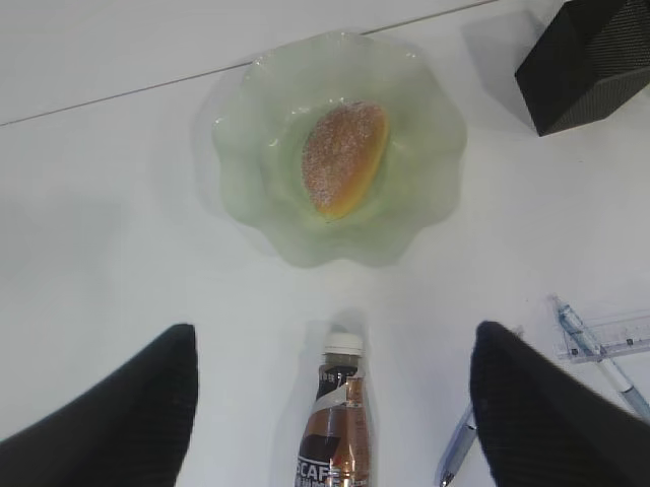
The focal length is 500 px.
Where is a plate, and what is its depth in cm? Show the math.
Pixel: (427, 194)
Edge pixels: (216, 150), (464, 147)
Apparent span = sqrt((464 - 216)^2 + (150 - 147)^2) = 248 px
Real span: about 21.6 cm
Depth = focal length * real span / apparent span = 500 * 21.6 / 248 = 43.5 cm
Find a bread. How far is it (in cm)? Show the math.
Pixel: (344, 156)
Edge pixels: (321, 213), (360, 102)
Apparent span = sqrt((360 - 321)^2 + (213 - 102)^2) = 118 px
Real span: about 10.3 cm
Depth = focal length * real span / apparent span = 500 * 10.3 / 118 = 43.6 cm
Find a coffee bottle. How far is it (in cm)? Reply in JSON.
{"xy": [335, 427], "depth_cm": 38.2}
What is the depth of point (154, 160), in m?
0.48
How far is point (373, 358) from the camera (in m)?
0.44
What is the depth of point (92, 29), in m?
0.51
